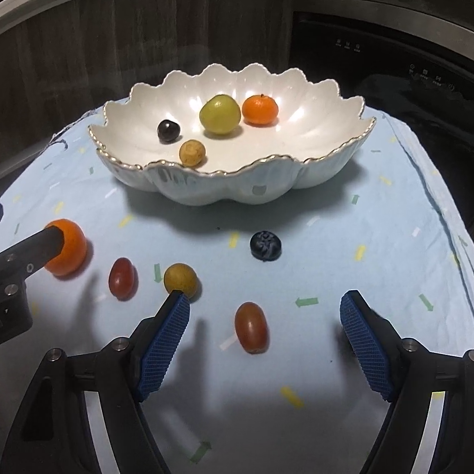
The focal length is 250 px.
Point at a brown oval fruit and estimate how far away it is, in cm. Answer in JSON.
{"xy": [251, 325], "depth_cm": 12.9}
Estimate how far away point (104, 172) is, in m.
0.240
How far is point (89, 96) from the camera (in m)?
0.422
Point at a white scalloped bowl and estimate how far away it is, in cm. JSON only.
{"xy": [319, 129], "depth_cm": 28.3}
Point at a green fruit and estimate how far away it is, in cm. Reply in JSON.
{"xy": [221, 114], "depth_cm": 25.7}
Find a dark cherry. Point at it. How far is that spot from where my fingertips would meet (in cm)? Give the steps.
Where the fingertips would meet: at (265, 294), depth ≈ 12.9 cm
Dark cherry: at (264, 244), depth ≈ 17.3 cm
Forward = object depth - fingertip depth = 17.3 - 12.9 = 4.4 cm
Right of the fingertips ≈ 0.0 cm
Down from the fingertips ≈ -2.3 cm
Distance = √(forward² + right² + down²) = √(4.4² + 0.0² + (-2.3)²) = 5.0 cm
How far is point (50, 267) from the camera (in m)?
0.134
